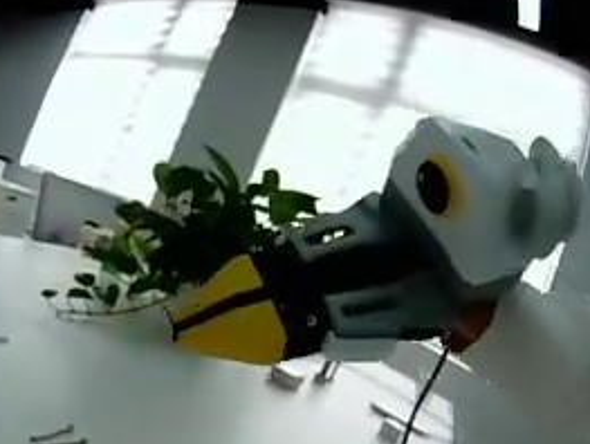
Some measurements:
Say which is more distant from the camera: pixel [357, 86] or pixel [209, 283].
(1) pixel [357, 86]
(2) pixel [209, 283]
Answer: 1
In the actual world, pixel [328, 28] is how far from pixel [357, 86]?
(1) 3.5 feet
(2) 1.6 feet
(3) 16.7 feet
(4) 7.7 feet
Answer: 2
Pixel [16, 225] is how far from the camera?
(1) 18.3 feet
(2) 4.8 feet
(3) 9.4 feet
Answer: 3
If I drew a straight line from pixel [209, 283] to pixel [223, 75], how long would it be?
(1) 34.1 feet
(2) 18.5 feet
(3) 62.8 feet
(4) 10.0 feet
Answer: 4
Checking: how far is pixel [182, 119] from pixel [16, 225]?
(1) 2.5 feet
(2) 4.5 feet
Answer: 2
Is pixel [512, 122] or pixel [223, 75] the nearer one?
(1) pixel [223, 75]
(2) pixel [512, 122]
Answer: 2
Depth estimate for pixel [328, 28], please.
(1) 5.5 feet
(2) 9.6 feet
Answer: 2
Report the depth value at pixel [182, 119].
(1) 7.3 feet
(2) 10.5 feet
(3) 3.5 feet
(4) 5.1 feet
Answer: 2
